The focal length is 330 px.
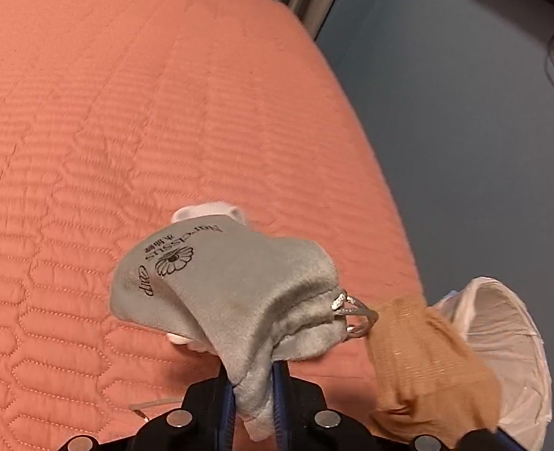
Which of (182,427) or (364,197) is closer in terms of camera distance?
(182,427)

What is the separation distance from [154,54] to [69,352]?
0.422 meters

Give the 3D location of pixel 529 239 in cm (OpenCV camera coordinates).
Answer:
(61.2, 0.7, 61.7)

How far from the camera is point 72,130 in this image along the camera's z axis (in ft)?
0.900

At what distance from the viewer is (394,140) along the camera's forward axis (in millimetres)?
1169

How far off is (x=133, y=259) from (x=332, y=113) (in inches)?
16.75

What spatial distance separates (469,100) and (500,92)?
122 millimetres

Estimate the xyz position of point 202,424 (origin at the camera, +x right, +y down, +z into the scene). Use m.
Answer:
(-0.019, 0.050, 0.070)

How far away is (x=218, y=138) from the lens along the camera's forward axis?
33.9 centimetres

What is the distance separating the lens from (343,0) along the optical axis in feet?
4.352

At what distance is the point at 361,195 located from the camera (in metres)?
0.377

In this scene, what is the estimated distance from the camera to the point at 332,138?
42.8 centimetres

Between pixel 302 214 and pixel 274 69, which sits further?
pixel 274 69

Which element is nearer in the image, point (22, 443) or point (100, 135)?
point (22, 443)

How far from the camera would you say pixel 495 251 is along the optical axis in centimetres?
71.1

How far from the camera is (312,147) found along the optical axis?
394 millimetres

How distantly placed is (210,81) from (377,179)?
0.842 feet

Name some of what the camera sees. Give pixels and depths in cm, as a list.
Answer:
- grey drawstring pouch (228, 287): 10.2 cm
- pink quilted bed (37, 191): 22.1 cm
